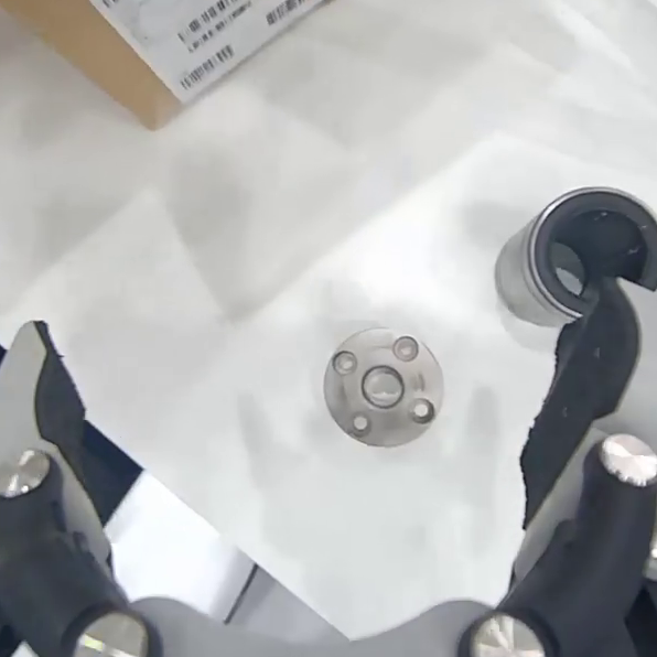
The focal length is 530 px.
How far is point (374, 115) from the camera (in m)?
0.283
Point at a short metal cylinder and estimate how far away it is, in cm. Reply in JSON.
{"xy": [592, 235], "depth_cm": 21.7}
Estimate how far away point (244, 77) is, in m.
0.294
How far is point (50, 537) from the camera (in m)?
0.073
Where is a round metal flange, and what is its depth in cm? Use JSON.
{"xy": [380, 376], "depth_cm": 26.0}
